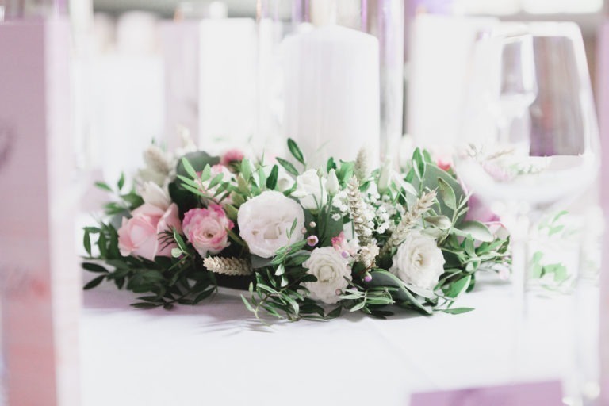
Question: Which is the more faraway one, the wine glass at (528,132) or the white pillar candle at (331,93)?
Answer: The white pillar candle.

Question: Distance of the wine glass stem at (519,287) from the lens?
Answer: 71.1 cm.

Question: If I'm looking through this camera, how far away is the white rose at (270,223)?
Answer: 82.0 cm.

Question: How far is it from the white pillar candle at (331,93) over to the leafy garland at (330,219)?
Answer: 12.9 cm.

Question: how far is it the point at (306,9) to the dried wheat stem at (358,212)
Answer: 26.5 cm.

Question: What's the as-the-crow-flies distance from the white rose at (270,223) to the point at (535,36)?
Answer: 25.0 cm.

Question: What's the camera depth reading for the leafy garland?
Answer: 83.5 cm.

